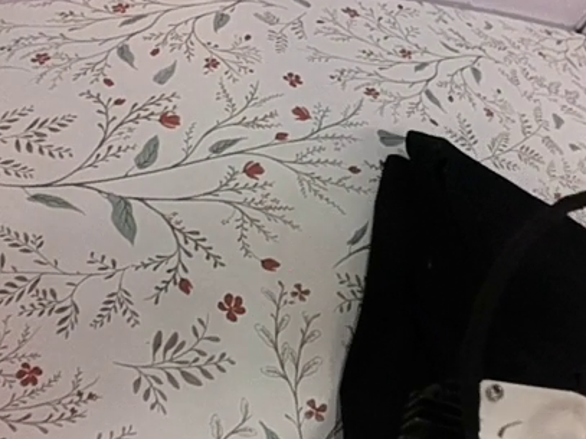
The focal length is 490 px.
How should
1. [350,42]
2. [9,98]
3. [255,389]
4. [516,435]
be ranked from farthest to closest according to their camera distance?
[350,42] → [9,98] → [255,389] → [516,435]

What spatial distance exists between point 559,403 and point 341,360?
0.143m

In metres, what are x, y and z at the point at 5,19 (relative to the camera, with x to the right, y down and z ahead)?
(-0.257, -0.179, 0.364)

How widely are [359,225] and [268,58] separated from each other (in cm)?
17.6

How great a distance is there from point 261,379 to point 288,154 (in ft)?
0.555

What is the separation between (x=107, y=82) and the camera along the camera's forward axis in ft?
1.166

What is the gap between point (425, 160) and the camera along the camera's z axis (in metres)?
0.396

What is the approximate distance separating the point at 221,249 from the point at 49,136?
0.493 feet

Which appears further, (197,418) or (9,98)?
(9,98)

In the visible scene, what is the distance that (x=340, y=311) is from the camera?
31.1 cm

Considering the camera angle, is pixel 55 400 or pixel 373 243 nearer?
pixel 55 400

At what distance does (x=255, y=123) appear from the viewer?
0.375m

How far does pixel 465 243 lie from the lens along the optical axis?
35.6cm

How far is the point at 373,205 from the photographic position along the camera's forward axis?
36.5cm

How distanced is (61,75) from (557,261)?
44.0 centimetres

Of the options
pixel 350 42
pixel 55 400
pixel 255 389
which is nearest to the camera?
pixel 55 400

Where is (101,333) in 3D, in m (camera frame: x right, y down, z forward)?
(-0.111, 0.063, 0.263)

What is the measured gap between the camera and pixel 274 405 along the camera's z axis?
0.880ft

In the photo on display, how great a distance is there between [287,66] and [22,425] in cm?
34.1

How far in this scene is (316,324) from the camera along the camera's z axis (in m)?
0.302

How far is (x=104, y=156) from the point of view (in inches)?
12.70

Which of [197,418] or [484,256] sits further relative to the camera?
[484,256]

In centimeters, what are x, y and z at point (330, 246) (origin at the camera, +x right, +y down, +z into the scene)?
(2.6, 1.9, 33.5)
